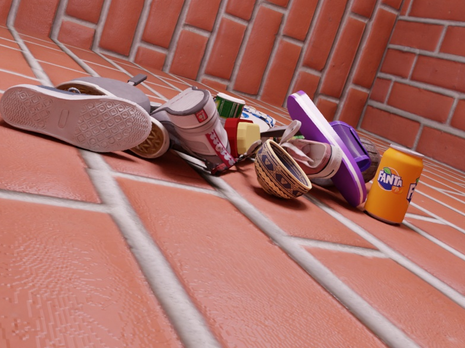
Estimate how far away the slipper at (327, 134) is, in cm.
111.0
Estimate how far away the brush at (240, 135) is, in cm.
116.3
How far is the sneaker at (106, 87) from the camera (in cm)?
94.6
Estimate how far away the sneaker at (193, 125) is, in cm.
96.2
